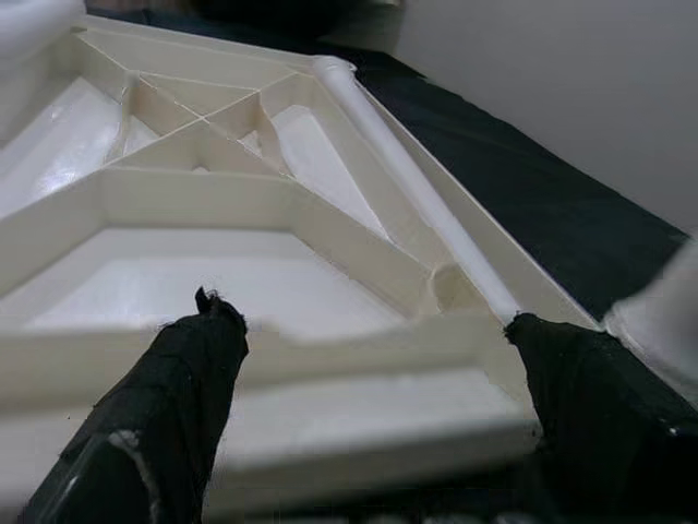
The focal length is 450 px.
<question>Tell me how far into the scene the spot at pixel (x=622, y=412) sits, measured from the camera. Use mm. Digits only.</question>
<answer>67</answer>
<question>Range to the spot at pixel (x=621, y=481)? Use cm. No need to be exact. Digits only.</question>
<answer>7</answer>
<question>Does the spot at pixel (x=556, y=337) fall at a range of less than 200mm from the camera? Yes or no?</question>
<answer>yes</answer>
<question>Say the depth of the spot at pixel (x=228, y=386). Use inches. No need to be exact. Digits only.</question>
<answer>4</answer>
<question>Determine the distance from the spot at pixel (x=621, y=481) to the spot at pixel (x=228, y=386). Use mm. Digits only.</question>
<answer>72</answer>
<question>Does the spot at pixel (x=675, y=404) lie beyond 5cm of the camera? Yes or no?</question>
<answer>yes</answer>
